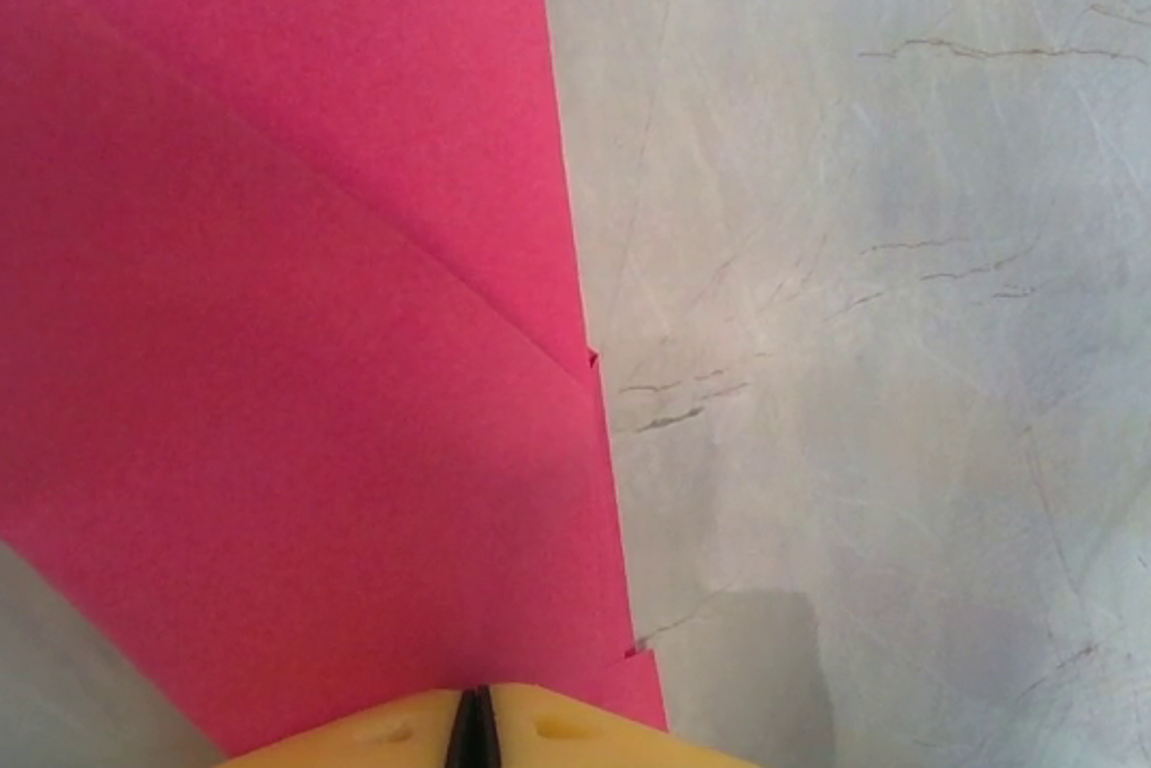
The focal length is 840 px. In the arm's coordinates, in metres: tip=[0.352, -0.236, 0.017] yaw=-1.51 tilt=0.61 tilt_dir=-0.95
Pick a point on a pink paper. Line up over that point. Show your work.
Pink paper: pixel (262, 319)
Going straight down, the gripper lands at: (464, 720)
Offset right in the image ≈ -0.021 m
Offset up in the image ≈ 0.045 m
Image right, in the arm's axes = (cos(yaw), sin(yaw)) = (cos(-1.51), sin(-1.51)) = (0.061, -0.998)
Image up, in the arm's axes = (-sin(yaw), cos(yaw)) = (0.998, 0.061)
Move = offset right × image right + offset up × image up = -0.021 × (0.061, -0.998) + 0.045 × (0.998, 0.061) = (0.044, 0.024) m
Goal = tip + move = (0.352, -0.236) + (0.044, 0.024) = (0.396, -0.212) m
Length of the move = √(0.044² + 0.024²) = 0.050 m
Lined up already (within 0.02 m)? 0.050 ≥ 0.02, so no
